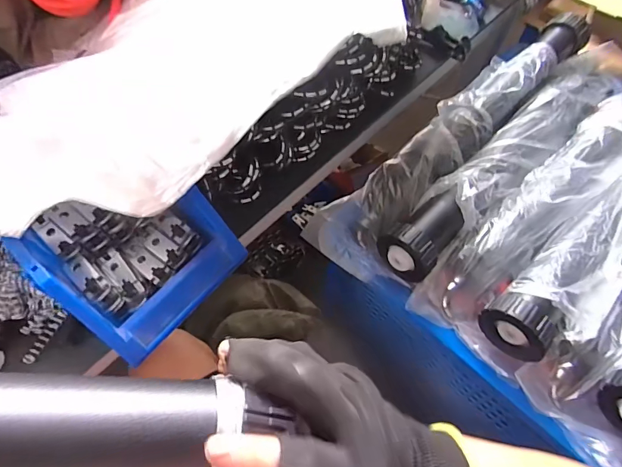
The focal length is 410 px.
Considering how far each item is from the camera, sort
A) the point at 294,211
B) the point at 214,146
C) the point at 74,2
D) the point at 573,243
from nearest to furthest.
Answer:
the point at 214,146
the point at 74,2
the point at 573,243
the point at 294,211

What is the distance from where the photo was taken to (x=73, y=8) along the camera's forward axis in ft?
1.333

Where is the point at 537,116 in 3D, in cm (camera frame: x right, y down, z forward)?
(32.2, -16.9, 58.6)

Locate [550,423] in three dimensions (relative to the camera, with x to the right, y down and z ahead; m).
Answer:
(0.245, 0.193, 0.442)

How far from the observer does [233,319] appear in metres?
0.742

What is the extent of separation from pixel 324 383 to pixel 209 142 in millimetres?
226

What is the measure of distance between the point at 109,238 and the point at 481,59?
767 mm

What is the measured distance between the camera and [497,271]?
0.475 metres

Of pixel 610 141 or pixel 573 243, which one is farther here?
pixel 610 141

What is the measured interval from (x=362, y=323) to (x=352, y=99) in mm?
362

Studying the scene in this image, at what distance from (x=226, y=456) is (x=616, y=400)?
0.396m

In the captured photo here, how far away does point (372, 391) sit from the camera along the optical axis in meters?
0.236

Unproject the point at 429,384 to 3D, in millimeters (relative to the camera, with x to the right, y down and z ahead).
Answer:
(176, 224, 635)

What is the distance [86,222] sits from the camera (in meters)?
0.400

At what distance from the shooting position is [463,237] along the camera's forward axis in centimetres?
50.1

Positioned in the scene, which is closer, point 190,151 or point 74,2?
point 190,151

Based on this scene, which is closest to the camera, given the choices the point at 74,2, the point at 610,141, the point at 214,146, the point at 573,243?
the point at 214,146

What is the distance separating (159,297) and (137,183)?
109 mm

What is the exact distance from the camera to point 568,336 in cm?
44.4

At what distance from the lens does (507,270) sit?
47.7 centimetres

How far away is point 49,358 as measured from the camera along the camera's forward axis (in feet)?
1.311

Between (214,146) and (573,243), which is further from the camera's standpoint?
(573,243)

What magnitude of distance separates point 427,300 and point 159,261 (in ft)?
1.011
